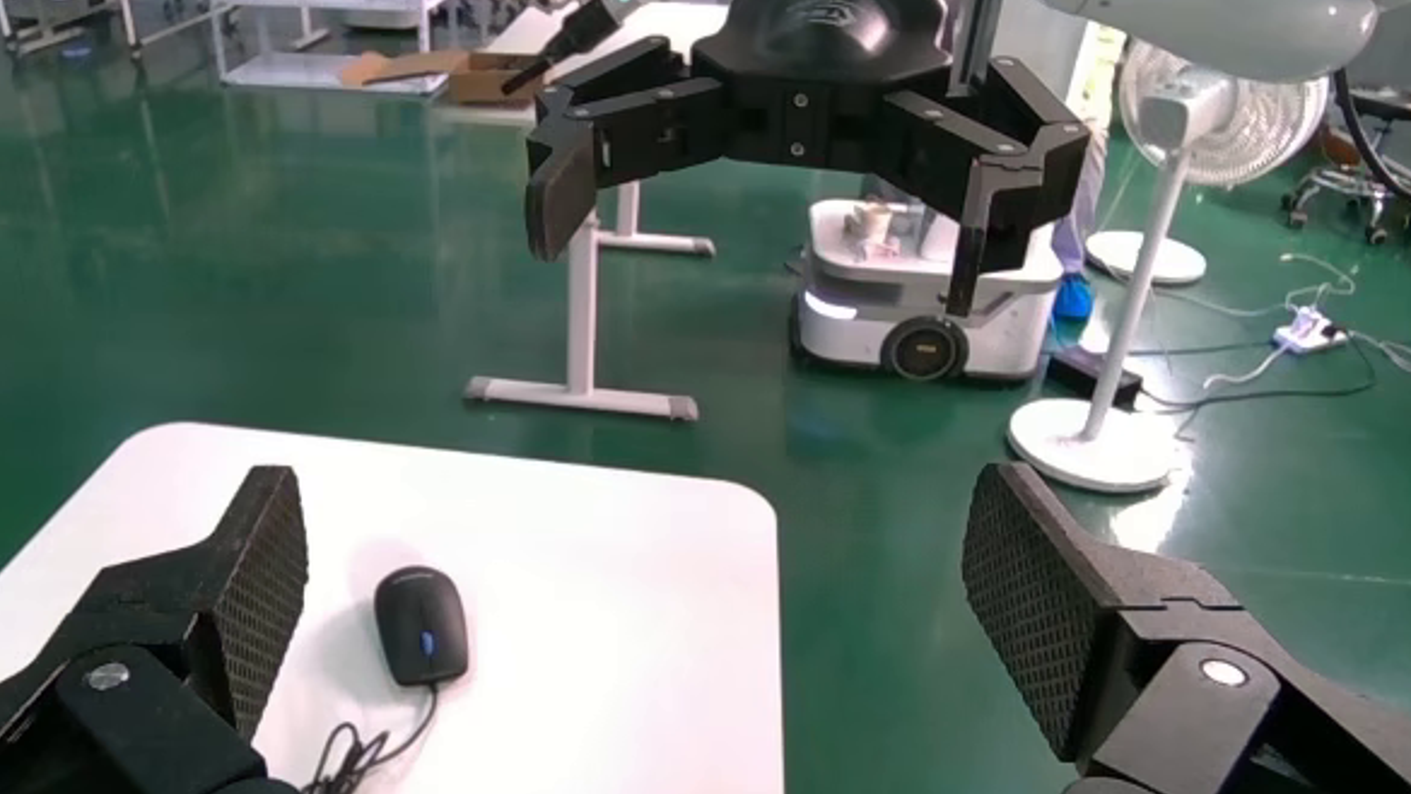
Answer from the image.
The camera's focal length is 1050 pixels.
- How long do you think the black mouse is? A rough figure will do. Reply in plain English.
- It comes to about 0.08 meters.
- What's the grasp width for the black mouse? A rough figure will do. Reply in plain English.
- The black mouse: about 0.05 meters.
